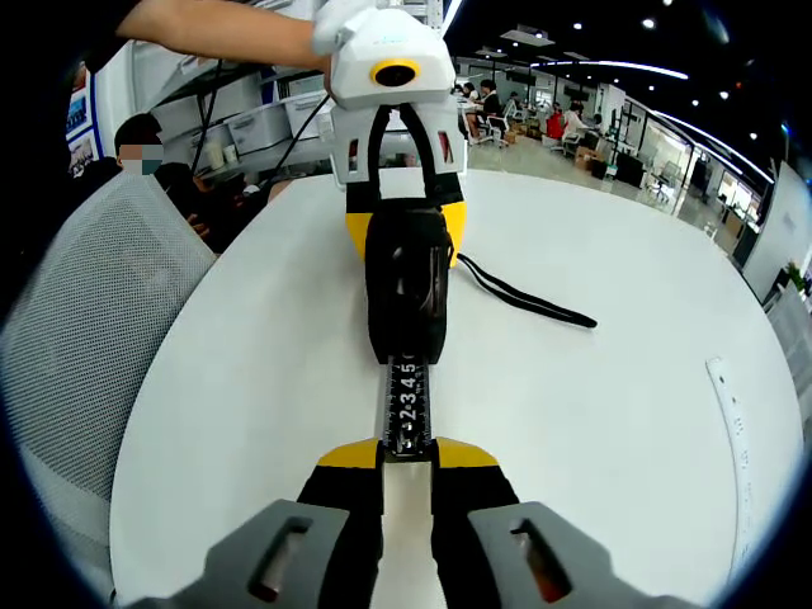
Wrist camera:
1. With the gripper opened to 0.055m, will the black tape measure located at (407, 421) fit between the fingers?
yep
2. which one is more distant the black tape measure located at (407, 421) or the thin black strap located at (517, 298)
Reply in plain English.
Comparing the black tape measure located at (407, 421) with the thin black strap located at (517, 298), the object at greater depth is the thin black strap.
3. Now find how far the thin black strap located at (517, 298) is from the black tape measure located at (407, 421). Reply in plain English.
The direct distance between the black tape measure located at (407, 421) and the thin black strap located at (517, 298) works out to 139mm.
